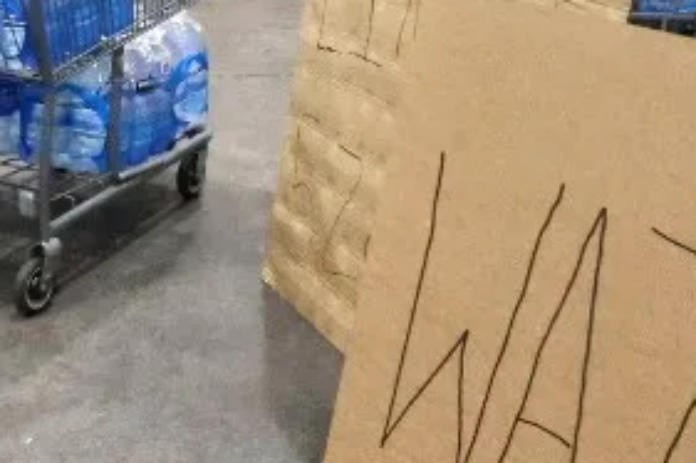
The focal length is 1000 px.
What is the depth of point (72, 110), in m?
2.723
